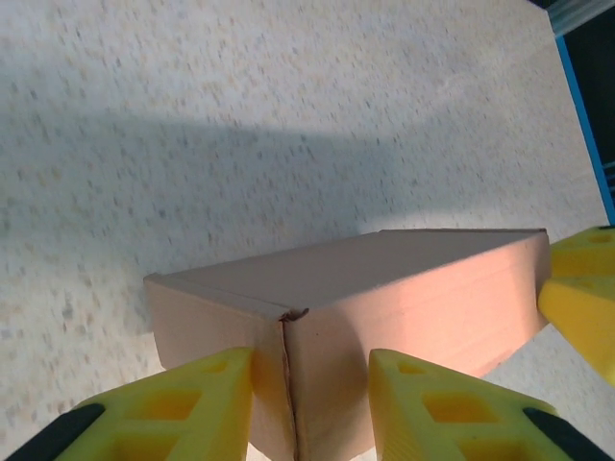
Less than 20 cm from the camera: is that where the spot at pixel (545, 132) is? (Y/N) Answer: N
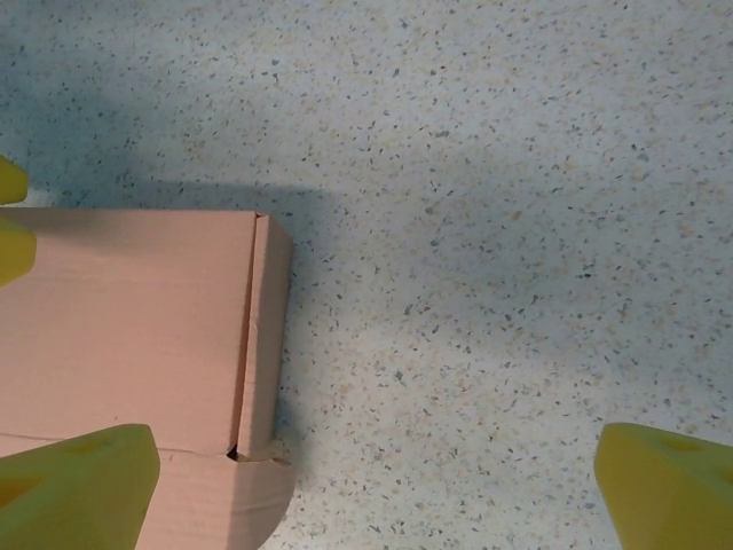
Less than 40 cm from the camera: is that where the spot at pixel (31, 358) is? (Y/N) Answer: Y
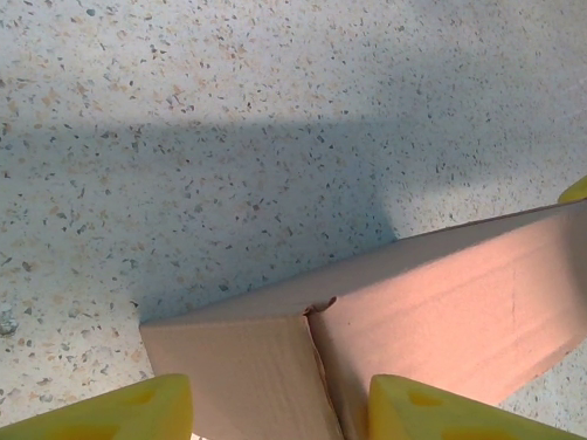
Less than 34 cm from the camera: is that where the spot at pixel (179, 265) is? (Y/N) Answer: Y
